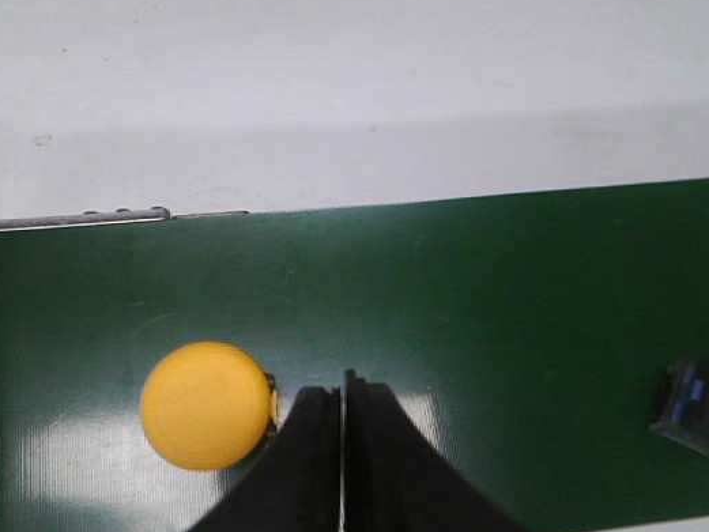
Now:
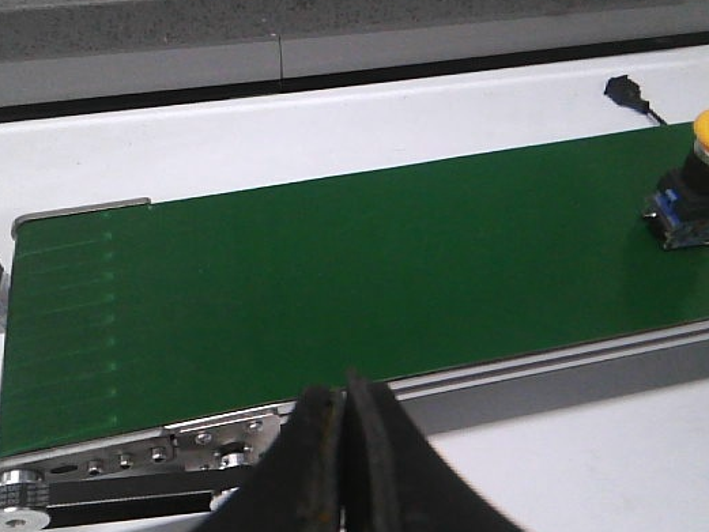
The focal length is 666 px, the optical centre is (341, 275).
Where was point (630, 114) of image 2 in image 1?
out of view
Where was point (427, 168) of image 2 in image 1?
[558, 197]
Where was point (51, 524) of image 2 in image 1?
out of view
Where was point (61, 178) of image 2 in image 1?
[40, 76]
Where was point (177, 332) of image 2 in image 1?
hidden
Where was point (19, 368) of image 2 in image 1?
out of view
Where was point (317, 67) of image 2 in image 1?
out of view
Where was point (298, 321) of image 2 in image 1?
hidden
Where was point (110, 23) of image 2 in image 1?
out of view
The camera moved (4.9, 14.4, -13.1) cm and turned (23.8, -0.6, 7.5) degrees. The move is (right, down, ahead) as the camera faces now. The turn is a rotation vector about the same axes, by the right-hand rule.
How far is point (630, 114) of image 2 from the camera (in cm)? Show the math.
Same point in image 1: out of view, so can't triangulate
Depth by eye ≈ 56.3 cm
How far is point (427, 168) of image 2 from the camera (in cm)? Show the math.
Same point in image 1: (558, 197)
Lens distortion: small
With the camera's turn undone = (558, 197) rotated by (-23.8, 0.6, -7.5) degrees = (579, 449)
Disparity in y = 449 - 168 = 281 px
Pixels from centre = 449 - 275 = 174 px
Depth = (focal length * move down - pixels from centre * move ahead) / disparity = (666 * 14.4 - 174 * (-13.1)) / 281 = (9590.4 - (-2279.4)) / 281 = 11869.8 / 281 = 42.2 cm
